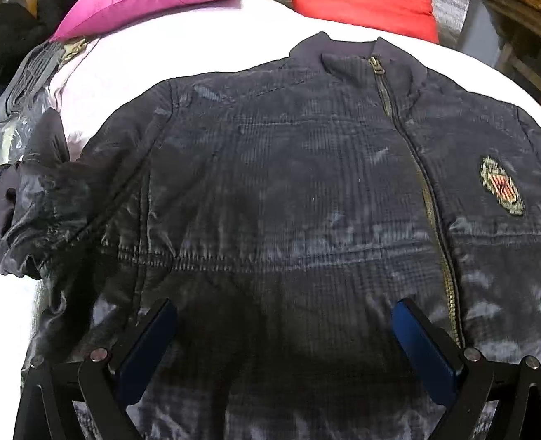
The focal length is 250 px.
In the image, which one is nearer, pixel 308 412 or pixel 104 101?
pixel 308 412

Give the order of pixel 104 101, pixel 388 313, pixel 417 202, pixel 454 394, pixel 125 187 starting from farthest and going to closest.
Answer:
pixel 104 101
pixel 125 187
pixel 417 202
pixel 388 313
pixel 454 394

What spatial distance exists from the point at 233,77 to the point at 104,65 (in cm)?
37.2

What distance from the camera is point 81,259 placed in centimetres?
11.6

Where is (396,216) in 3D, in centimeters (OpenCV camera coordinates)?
(6.5, -0.2, 11.9)

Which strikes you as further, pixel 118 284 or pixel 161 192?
pixel 161 192

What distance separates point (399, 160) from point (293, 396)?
0.464 ft

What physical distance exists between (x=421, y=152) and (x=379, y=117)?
0.134 feet

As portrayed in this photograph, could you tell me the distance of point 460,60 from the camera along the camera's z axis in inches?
13.30

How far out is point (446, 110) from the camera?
0.545 feet

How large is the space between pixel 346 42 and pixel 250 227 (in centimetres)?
29.2

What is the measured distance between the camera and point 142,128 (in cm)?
16.9

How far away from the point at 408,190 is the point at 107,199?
0.598ft

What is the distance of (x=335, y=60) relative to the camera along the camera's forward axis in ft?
0.713

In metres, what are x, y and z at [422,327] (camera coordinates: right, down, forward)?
(0.055, 0.039, 0.074)

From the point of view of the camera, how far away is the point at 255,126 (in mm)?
163

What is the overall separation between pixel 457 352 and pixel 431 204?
0.290 feet

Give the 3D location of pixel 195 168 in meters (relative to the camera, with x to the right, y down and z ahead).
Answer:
(-0.046, -0.032, 0.148)

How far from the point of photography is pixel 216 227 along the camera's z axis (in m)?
0.126

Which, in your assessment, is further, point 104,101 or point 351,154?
point 104,101

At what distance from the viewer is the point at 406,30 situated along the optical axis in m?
0.437

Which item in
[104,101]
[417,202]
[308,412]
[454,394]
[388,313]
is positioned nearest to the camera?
[454,394]

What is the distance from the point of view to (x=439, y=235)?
11.0 centimetres
